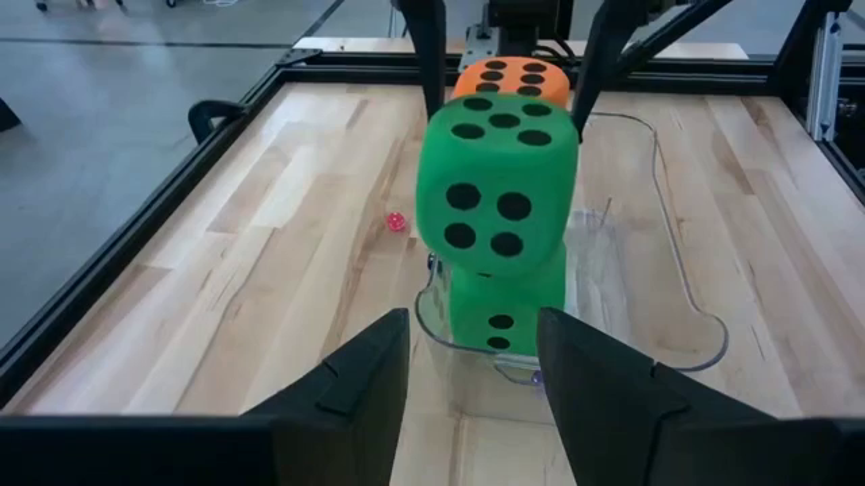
Query: compared to the top green die near <496, 174>, is the orange die near <527, 76> closer to or farther from the camera?
Result: farther
Query: In this photo, which way must the top green die near <496, 174> travel vertically to reach the orange die near <527, 76>: up or down?
Result: up
Query: Which way — right or left — should the gripper move to back off from the orange die near <527, 76>?
Result: left
Query: In this view, are the fingertips located to the left of the top green die near <496, 174>? (yes/no)
Result: yes
